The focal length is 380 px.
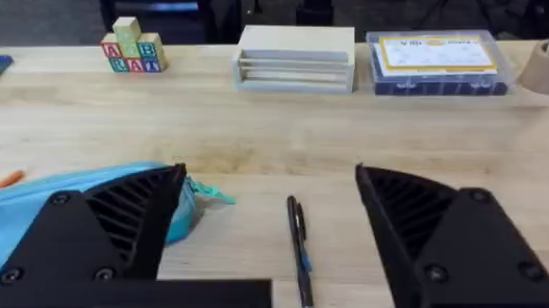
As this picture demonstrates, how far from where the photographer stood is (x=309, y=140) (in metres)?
0.52

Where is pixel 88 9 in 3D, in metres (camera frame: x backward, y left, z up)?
(-2.937, 1.474, 1.142)

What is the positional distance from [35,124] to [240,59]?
32.8 centimetres

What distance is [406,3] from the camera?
2.64 m

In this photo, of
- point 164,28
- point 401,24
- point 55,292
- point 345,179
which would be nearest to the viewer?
point 55,292

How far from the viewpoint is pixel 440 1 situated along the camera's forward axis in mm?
2320

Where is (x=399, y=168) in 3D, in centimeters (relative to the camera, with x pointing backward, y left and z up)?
(-48.0, -15.5, -1.7)

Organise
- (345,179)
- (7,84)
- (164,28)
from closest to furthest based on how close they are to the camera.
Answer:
1. (345,179)
2. (7,84)
3. (164,28)

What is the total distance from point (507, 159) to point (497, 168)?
0.073ft

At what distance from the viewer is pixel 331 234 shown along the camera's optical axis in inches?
16.58

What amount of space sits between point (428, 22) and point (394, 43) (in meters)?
2.09

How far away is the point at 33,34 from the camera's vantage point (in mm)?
2690

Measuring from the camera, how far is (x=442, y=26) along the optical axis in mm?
2383

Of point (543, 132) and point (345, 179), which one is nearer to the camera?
point (345, 179)

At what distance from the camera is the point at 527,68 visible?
0.57 m

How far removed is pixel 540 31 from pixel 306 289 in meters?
2.54

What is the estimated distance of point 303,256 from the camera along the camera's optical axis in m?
0.40

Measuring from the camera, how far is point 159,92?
614 mm

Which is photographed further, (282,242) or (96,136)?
(96,136)

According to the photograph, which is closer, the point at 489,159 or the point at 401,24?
the point at 489,159

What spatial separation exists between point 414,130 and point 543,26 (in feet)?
7.58

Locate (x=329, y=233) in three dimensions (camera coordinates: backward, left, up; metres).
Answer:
(-0.422, -0.060, -0.087)

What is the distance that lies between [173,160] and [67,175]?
0.503 feet
